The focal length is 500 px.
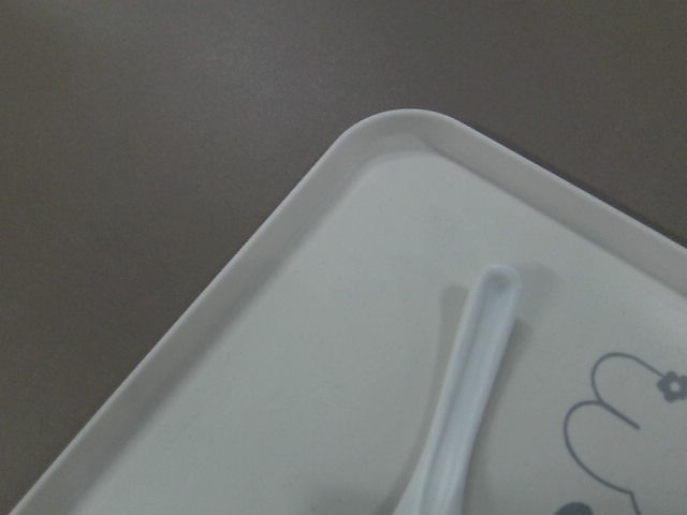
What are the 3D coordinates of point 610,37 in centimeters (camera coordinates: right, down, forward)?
(11.7, -9.8, 21.9)

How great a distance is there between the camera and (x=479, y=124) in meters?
0.207

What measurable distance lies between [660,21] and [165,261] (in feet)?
0.776

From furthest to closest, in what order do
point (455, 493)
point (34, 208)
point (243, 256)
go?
point (34, 208), point (243, 256), point (455, 493)

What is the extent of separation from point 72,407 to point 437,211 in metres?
0.151

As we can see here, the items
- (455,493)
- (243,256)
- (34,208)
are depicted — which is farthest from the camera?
(34,208)

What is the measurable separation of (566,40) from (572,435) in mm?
166

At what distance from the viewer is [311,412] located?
170 millimetres

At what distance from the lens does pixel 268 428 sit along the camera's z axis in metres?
0.169

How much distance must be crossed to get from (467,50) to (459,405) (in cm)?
15.2

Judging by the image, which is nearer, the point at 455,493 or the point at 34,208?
the point at 455,493

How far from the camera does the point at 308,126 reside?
0.212 m

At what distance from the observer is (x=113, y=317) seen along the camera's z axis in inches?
7.37

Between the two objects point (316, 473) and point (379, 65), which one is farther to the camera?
point (379, 65)

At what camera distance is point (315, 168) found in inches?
7.52

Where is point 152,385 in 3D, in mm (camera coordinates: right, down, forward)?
(-66, 44, 173)

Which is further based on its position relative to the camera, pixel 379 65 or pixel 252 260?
pixel 379 65

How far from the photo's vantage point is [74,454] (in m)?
0.166

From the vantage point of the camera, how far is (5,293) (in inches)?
7.61

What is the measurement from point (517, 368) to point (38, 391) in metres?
0.170

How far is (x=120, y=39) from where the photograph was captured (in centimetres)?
23.6

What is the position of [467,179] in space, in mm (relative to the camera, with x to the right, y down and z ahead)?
(48, -32, 196)

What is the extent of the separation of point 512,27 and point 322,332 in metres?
0.161
